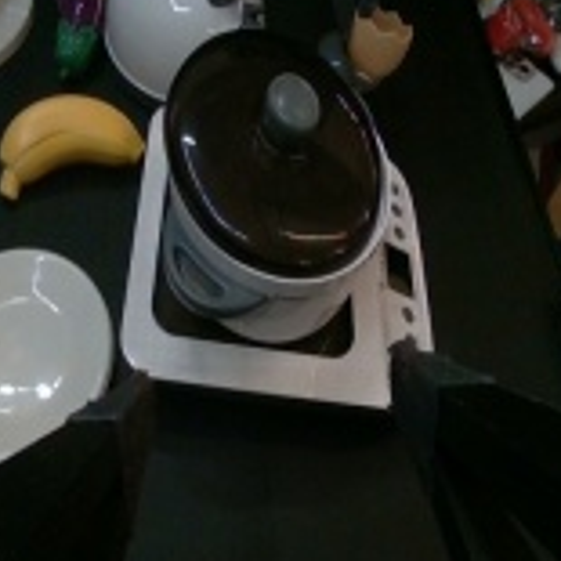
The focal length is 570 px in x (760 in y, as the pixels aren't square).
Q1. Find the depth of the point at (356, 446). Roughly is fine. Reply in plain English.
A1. About 32 centimeters.

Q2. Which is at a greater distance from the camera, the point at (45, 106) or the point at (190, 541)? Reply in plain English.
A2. The point at (45, 106) is deeper.

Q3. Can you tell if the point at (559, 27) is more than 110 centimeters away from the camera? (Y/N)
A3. N.

